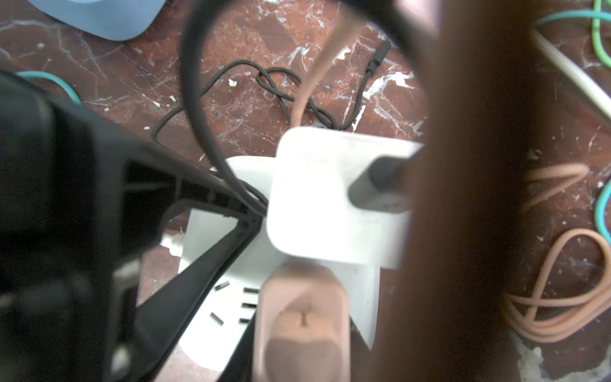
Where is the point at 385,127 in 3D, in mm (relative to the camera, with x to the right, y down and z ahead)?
(62, -43, 153)

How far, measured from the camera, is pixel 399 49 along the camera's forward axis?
0.534ft

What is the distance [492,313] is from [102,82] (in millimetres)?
296

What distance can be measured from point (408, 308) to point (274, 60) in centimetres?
18.2

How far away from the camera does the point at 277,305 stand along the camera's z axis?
2.44 inches

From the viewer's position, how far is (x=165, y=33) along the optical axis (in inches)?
6.20

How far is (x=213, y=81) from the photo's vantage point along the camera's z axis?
0.500ft

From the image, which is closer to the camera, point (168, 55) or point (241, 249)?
point (241, 249)

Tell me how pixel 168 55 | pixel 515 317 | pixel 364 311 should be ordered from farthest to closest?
pixel 168 55 → pixel 515 317 → pixel 364 311

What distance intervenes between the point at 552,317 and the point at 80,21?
349 mm

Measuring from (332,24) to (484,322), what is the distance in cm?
21.8

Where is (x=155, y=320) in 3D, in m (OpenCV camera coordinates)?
(-0.041, 0.034, 0.062)

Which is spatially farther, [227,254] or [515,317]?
[515,317]

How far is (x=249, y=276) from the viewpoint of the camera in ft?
0.34

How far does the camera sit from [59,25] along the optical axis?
0.15 metres

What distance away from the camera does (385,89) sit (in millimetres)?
157

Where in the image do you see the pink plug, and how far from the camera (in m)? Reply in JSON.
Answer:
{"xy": [299, 317], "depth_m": 0.058}

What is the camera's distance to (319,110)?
150mm
